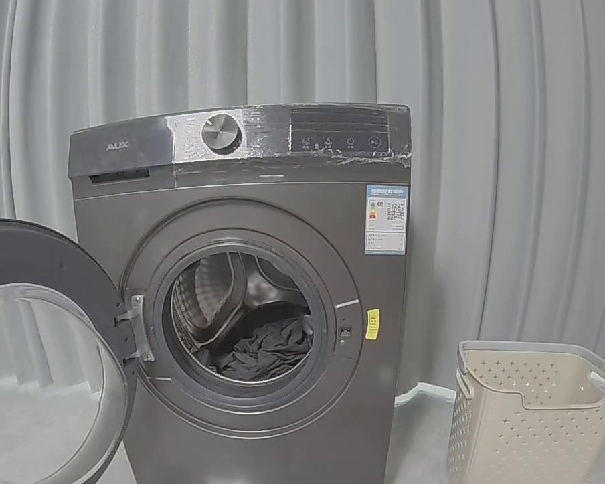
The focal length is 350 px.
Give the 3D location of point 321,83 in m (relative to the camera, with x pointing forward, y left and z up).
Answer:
(1.062, -0.057, 0.493)

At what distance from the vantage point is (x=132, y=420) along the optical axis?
632 millimetres

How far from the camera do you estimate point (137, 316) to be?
0.602 metres

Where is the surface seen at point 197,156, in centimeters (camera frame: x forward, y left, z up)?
(55.1, 16.5, 14.0)

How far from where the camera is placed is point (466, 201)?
43.35 inches

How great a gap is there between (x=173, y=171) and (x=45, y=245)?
23.0 cm

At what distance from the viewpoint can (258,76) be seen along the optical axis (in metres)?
1.076

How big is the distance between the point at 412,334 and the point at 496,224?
0.476 m

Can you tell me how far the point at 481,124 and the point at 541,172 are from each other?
0.879 ft

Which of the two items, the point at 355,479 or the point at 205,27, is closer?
the point at 355,479

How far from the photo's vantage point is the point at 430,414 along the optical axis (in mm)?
1032

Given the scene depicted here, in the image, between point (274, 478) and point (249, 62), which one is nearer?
point (274, 478)

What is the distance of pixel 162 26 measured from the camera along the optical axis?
101.9 centimetres

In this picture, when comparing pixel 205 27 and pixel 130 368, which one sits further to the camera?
pixel 205 27

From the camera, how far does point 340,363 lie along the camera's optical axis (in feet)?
1.954

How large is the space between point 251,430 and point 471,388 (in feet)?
1.545

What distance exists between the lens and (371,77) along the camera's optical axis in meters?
1.057

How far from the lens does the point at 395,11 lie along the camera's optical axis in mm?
1017

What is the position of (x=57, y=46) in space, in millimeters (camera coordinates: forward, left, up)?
(1016, 834, 721)

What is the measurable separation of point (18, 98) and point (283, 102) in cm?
95.5

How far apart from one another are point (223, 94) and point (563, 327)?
4.768ft
